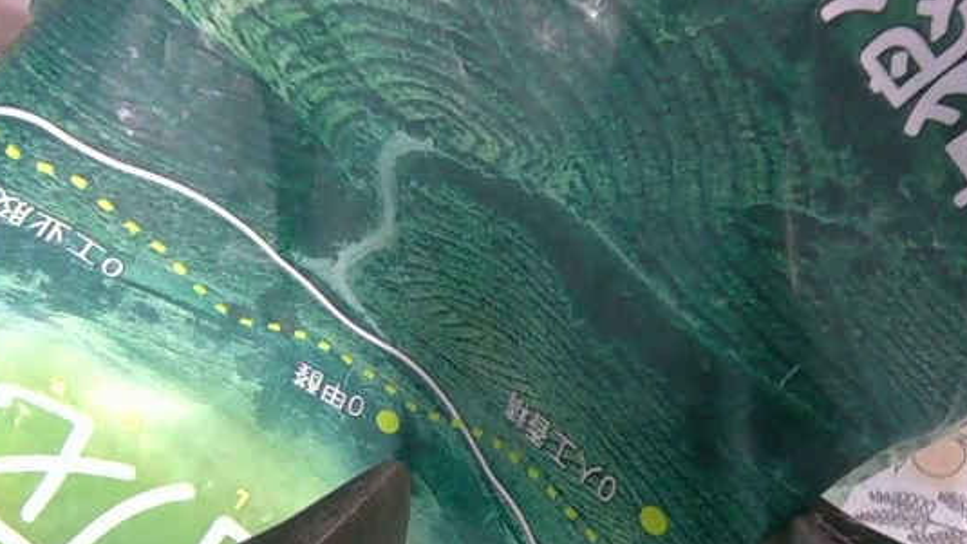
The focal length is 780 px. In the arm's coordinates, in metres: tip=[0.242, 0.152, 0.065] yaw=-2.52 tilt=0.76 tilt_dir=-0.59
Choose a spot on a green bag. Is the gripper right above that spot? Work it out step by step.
Green bag: pixel (582, 223)
Going straight down, the gripper lands at: (572, 481)
Error right in the image ≈ 0.011 m
Error up in the image ≈ 0.048 m
Image right, in the arm's axes = (cos(yaw), sin(yaw)) = (cos(-2.52), sin(-2.52)) = (-0.813, -0.582)
Image up, in the arm's axes = (-sin(yaw), cos(yaw)) = (0.582, -0.813)
Move = error right × image right + error up × image up = 0.011 × (-0.813, -0.582) + 0.048 × (0.582, -0.813) = (0.019, -0.045) m
Goal = tip + move = (0.242, 0.152) + (0.019, -0.045) = (0.261, 0.107) m
Distance to move = √(0.019² + (-0.045)²) = 0.049 m
Lined up (within 0.02 m)? 0.049 ≥ 0.02, so no
